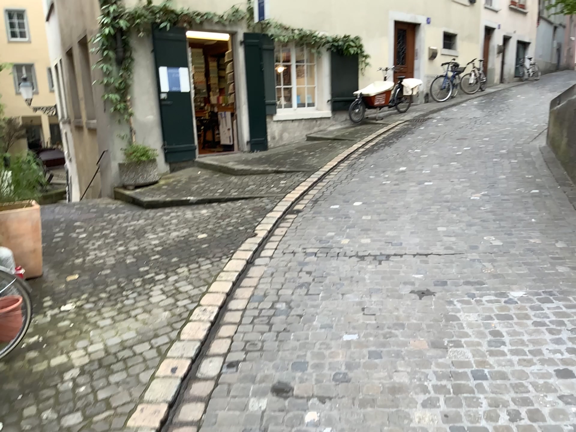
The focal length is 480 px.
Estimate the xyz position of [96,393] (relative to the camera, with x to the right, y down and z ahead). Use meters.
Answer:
(-0.94, 0.90, 2.42)

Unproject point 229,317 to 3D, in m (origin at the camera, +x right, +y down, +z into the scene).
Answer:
(-0.36, 0.67, 3.19)

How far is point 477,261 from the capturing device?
376 centimetres

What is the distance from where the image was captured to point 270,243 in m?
4.60

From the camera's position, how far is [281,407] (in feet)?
7.47

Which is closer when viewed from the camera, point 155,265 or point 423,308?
point 423,308

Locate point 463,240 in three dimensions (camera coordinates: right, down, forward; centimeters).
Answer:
(158, 21, 420)

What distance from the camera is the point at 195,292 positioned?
3.53m

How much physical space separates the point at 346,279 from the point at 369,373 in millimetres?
1225

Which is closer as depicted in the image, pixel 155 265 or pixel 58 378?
pixel 58 378

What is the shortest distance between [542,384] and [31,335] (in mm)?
2990

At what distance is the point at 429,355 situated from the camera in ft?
8.50

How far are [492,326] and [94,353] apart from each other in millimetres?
2350

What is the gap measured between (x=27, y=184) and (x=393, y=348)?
338 cm

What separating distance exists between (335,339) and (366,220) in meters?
2.33

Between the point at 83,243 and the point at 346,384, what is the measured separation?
3.54m

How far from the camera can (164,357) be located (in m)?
2.70

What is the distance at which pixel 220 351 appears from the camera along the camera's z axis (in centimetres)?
280

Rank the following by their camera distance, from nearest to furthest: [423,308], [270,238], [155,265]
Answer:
[423,308] → [155,265] → [270,238]

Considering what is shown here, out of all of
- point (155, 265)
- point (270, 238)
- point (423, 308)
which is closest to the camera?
point (423, 308)

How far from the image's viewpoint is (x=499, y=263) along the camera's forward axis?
369 cm

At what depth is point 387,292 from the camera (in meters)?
3.38

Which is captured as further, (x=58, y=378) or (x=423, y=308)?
(x=423, y=308)
